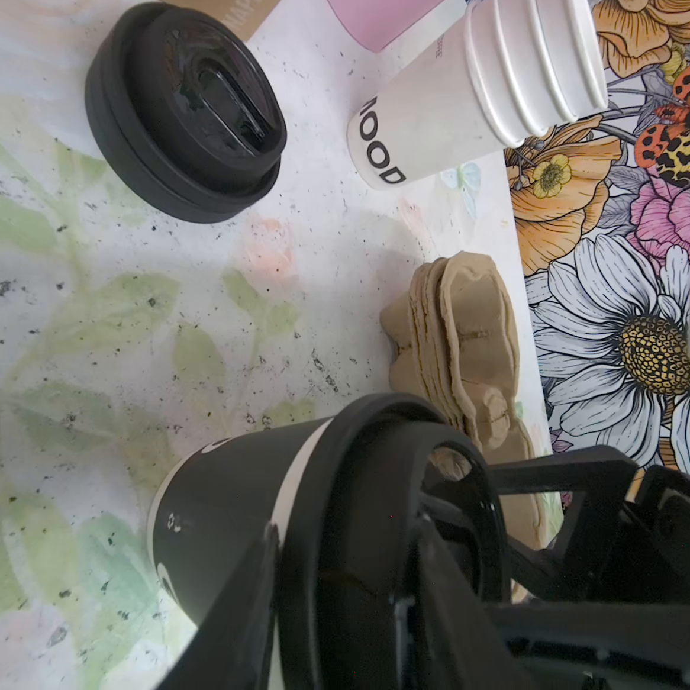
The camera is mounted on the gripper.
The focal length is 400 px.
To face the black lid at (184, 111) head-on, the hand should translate 6.7 cm to the left and 8.7 cm up.
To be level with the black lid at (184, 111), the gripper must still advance 12.1 cm.
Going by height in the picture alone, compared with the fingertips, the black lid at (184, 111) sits higher.
